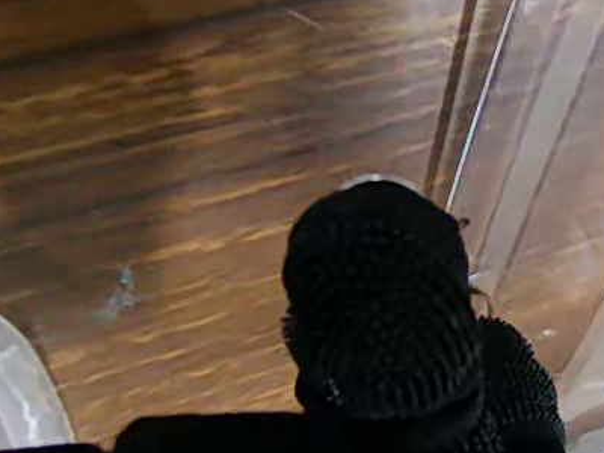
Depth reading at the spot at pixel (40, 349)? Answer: It's about 12.8cm away.
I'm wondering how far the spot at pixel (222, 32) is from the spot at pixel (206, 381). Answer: About 7.0cm apart.
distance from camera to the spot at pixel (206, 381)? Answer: Maybe 15.1cm.
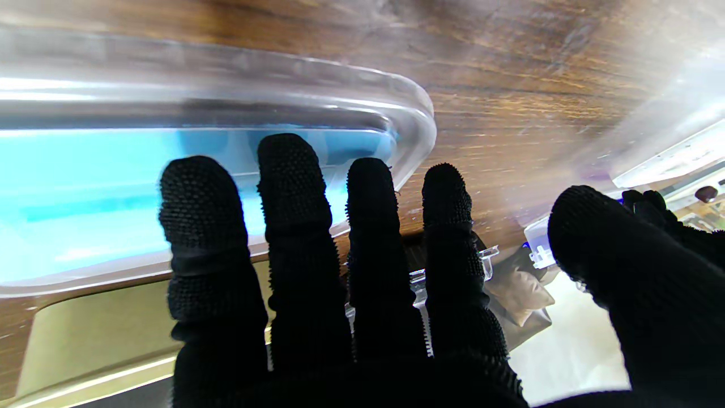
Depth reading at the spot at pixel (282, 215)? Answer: It's about 6.8cm away.
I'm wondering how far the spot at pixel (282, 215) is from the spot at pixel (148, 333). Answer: About 15.6cm apart.
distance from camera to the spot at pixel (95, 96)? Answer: Maybe 5.6cm.
